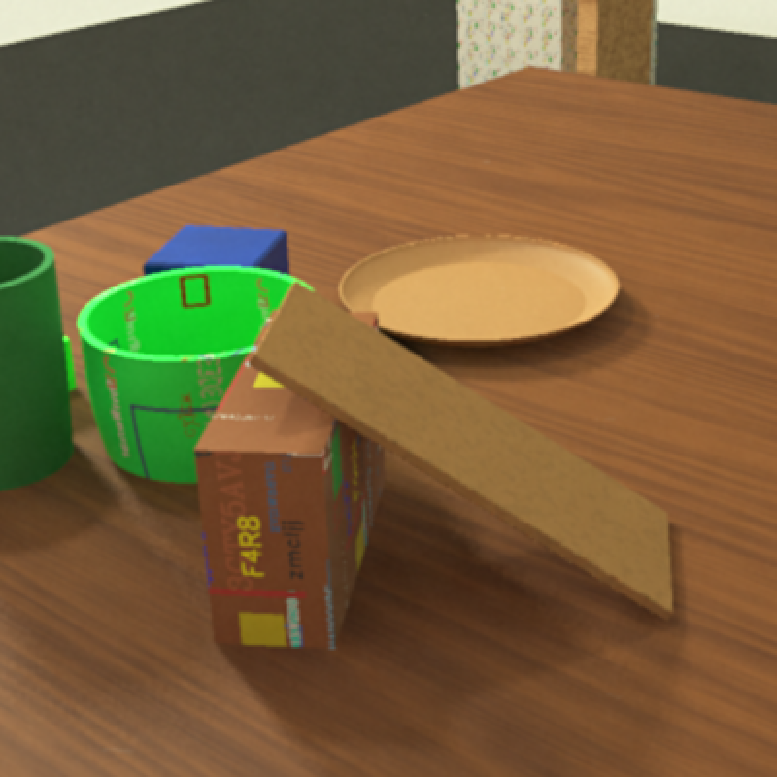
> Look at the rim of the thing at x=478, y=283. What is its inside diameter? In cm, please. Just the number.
14.5
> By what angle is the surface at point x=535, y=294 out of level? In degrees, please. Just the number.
0
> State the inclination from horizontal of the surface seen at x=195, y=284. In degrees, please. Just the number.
90
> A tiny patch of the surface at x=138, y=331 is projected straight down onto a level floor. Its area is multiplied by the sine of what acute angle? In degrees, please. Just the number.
2
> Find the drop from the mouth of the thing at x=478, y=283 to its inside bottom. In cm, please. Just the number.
1.0
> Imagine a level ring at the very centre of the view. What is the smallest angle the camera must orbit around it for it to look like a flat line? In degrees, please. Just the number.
26
